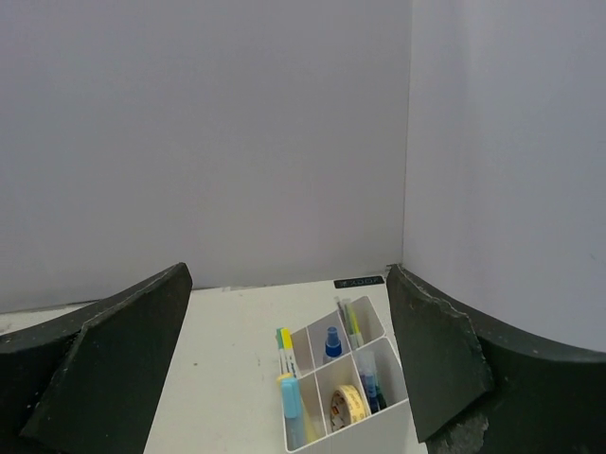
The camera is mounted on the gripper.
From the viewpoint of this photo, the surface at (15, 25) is 0.631 meters away.
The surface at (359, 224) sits 0.847 meters from the camera.
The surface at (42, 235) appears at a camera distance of 0.800 meters.
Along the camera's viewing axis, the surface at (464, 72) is 0.516 meters out.
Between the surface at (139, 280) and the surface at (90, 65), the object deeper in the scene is the surface at (139, 280).
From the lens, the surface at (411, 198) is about 0.783 meters away.
